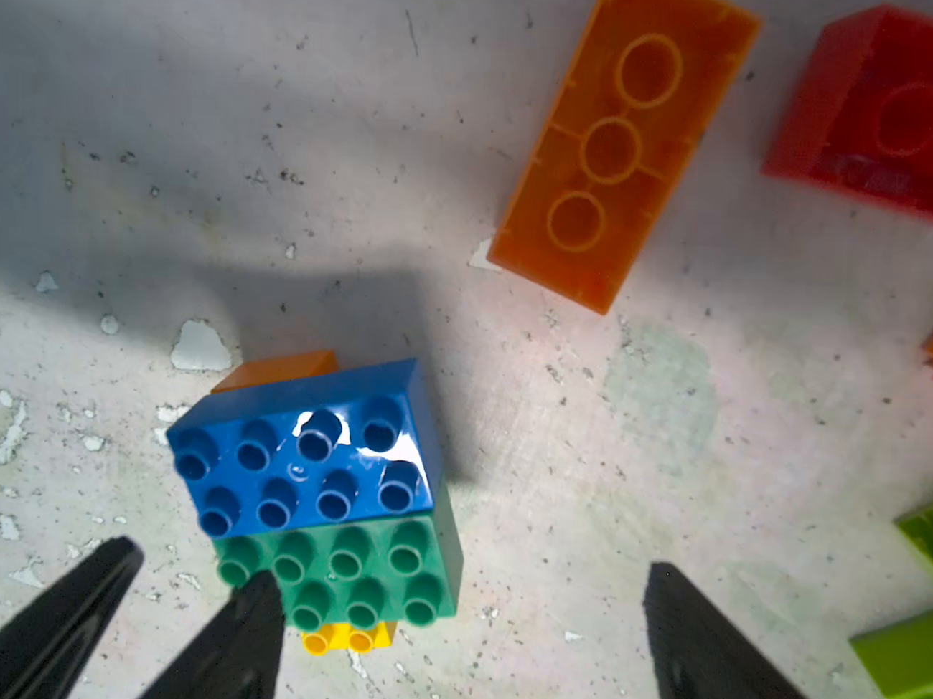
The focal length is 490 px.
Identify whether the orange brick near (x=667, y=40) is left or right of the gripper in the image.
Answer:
Right
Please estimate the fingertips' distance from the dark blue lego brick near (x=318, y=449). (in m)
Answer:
0.043 metres
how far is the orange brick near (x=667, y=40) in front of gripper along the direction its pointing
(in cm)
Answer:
5.2 centimetres
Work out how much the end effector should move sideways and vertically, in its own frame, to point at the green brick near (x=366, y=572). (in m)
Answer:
0.023 metres left; 0.027 metres down
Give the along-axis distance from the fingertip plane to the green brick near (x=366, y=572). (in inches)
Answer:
0.9 inches
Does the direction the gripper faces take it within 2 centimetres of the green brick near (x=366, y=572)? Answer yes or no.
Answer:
No
